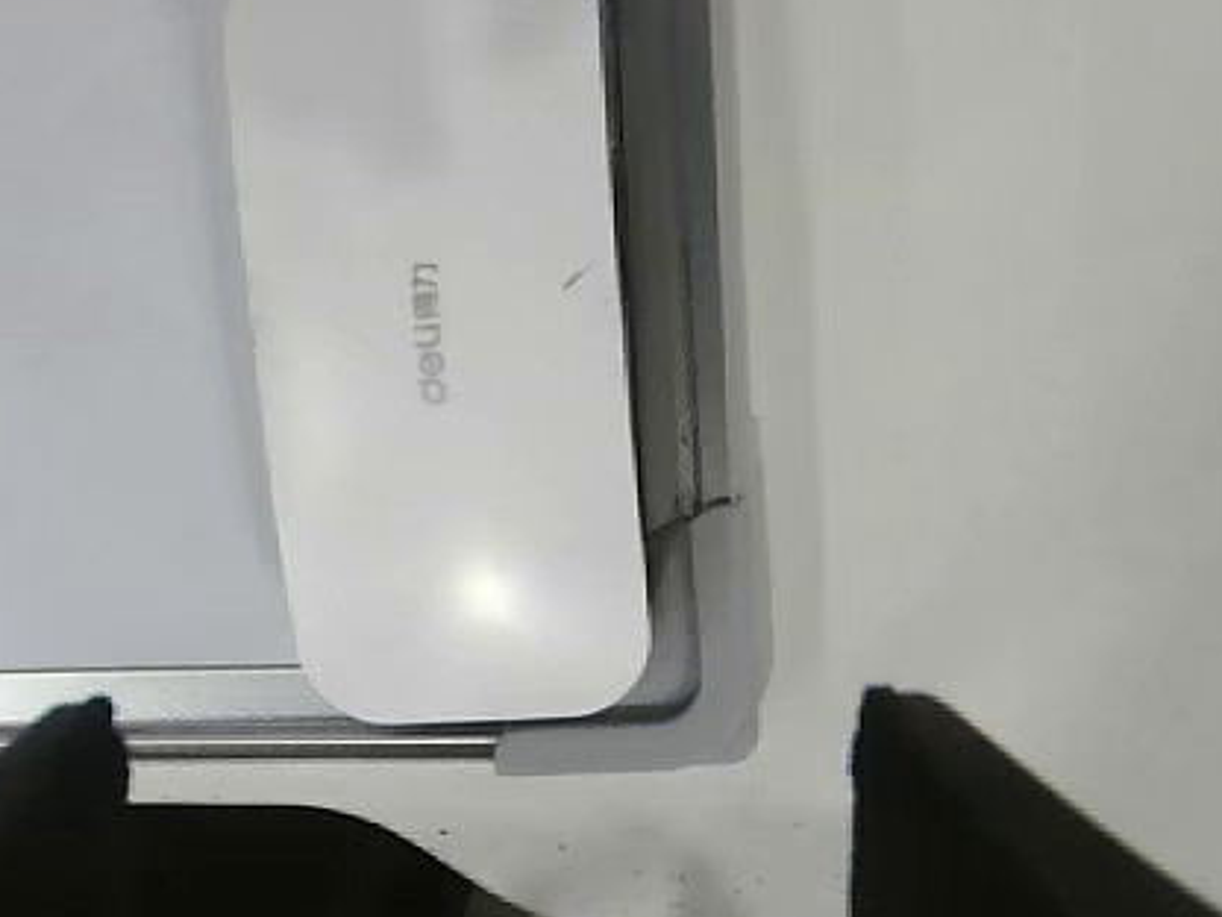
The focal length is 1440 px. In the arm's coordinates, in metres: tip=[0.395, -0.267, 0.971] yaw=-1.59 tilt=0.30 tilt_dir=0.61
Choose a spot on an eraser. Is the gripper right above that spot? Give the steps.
Eraser: at (433, 321)
Spot straight below the gripper: (601, 503)
Offset right in the picture ≈ -0.029 m
Offset up in the picture ≈ 0.030 m
Picture right, in the arm's axes = (cos(yaw), sin(yaw)) = (cos(-1.59), sin(-1.59)) = (-0.019, -1.000)
Picture up, in the arm's axes = (-sin(yaw), cos(yaw)) = (1.000, -0.019)
Move = offset right × picture right + offset up × picture up = -0.029 × (-0.019, -1.000) + 0.030 × (1.000, -0.019) = (0.031, 0.028) m
New position = tip + move = (0.395, -0.267) + (0.031, 0.028) = (0.426, -0.239) m
Distance to move = √(0.031² + 0.028²) = 0.042 m
Lined up (within 0.02 m)? 0.042 ≥ 0.02, so no
